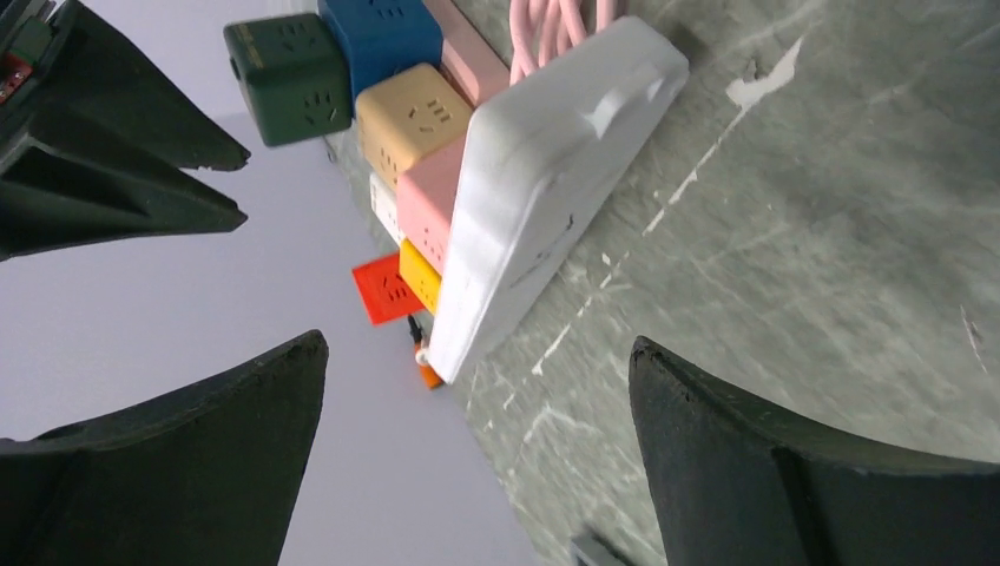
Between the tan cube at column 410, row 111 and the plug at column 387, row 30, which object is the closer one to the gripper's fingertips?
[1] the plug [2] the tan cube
2

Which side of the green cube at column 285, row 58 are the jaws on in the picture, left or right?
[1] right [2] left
1

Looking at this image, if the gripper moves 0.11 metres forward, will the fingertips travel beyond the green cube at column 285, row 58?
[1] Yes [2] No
2

